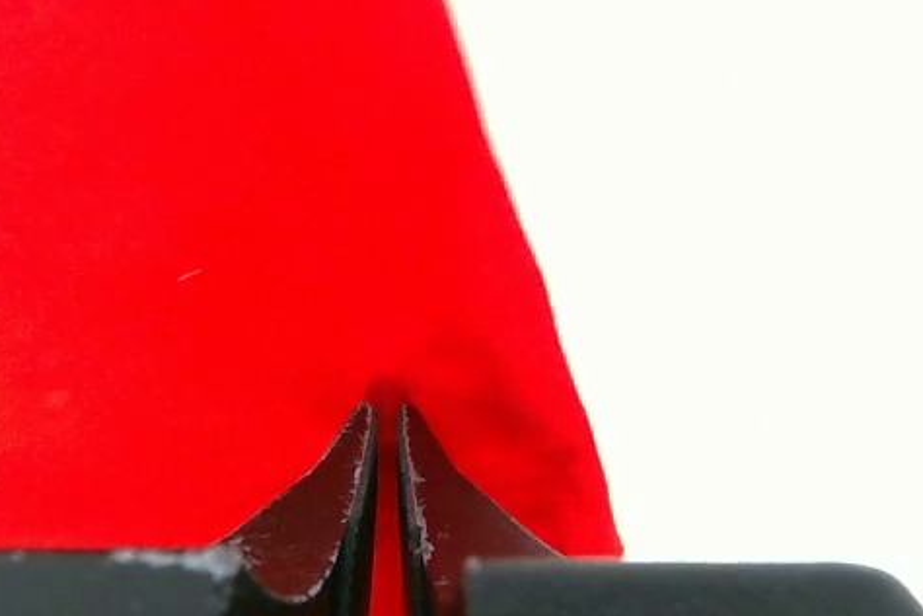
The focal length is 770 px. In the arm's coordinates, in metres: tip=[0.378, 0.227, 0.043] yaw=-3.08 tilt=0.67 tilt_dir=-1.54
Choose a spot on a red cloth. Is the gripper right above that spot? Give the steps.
Red cloth: at (137, 186)
Spot straight below the gripper: (383, 425)
Error right in the image ≈ -0.046 m
Error up in the image ≈ 0.047 m
Image right, in the arm's axes = (cos(yaw), sin(yaw)) = (cos(-3.08), sin(-3.08)) = (-0.998, -0.062)
Image up, in the arm's axes = (-sin(yaw), cos(yaw)) = (0.062, -0.998)
Move = error right × image right + error up × image up = -0.046 × (-0.998, -0.062) + 0.047 × (0.062, -0.998) = (0.049, -0.044) m
Goal = tip + move = (0.378, 0.227) + (0.049, -0.044) = (0.427, 0.183) m
Length of the move = √(0.049² + (-0.044)²) = 0.066 m
Lined up (within 0.02 m)? 0.066 ≥ 0.02, so no
